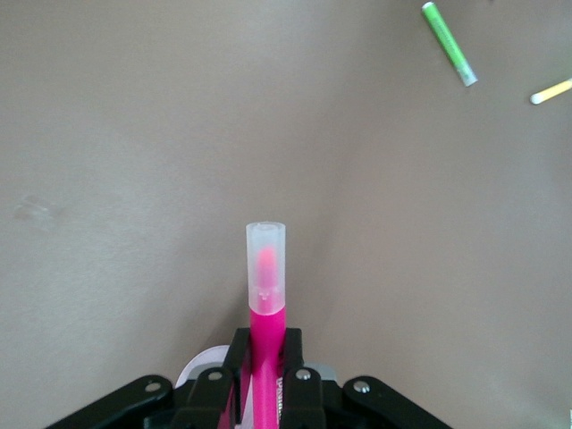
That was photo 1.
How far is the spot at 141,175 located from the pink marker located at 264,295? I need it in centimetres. 22.8cm
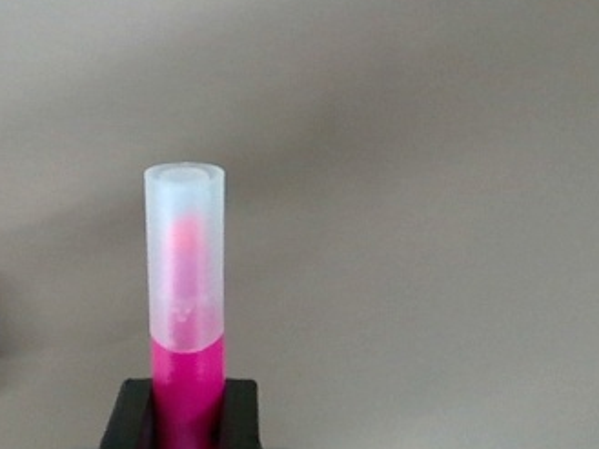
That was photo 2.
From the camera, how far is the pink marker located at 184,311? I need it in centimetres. 14.2cm
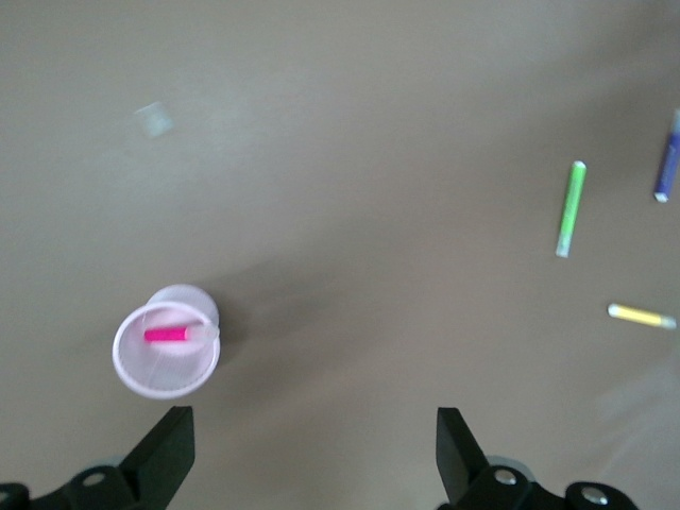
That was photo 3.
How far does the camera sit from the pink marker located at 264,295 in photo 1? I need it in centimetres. 14.0cm
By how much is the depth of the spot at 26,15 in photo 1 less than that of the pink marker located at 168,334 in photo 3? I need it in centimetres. 13.4cm
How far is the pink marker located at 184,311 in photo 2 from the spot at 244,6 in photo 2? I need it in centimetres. 27.1cm
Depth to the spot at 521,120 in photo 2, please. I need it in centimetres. 42.8cm
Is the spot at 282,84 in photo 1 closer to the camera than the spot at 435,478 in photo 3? yes
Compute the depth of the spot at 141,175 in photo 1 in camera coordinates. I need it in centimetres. 31.7cm
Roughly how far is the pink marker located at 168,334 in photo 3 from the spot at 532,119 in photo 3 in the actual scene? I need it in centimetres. 52.3cm
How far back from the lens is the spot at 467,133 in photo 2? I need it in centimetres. 42.5cm
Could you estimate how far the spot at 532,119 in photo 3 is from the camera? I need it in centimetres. 54.0cm
